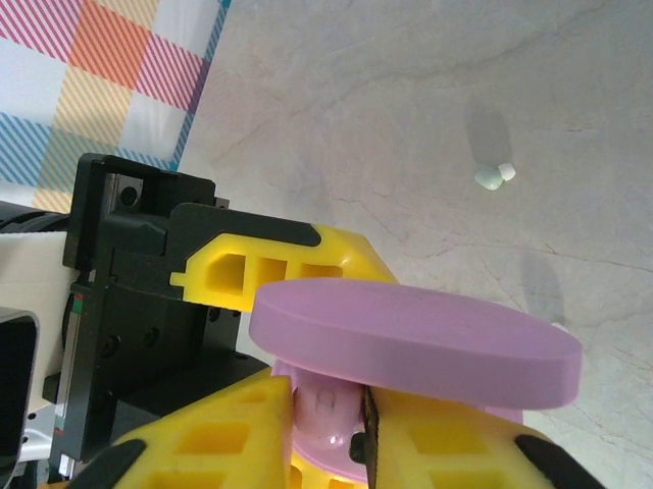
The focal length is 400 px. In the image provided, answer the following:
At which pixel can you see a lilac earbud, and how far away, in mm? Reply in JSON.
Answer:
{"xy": [323, 405], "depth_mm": 86}

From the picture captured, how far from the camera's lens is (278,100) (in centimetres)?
47.2

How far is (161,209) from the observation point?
13.5 centimetres

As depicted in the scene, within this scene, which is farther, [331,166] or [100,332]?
[331,166]

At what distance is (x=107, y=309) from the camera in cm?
10.9

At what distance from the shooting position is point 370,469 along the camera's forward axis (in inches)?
3.29

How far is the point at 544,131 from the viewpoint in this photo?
269 mm

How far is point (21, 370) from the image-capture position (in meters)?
0.088

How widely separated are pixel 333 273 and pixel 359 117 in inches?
12.18

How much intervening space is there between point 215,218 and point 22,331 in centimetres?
4.9

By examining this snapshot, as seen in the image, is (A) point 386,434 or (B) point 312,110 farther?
(B) point 312,110

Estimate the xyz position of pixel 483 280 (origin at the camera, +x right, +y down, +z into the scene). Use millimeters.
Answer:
(115, 25, 285)

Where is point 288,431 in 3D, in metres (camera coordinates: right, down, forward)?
(-0.007, 0.039, 0.084)

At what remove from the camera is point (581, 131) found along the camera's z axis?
10.01 inches

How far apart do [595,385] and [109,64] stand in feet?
2.152

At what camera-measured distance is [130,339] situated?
0.118 metres

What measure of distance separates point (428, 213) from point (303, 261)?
238 mm

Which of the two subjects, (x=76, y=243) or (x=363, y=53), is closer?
(x=76, y=243)
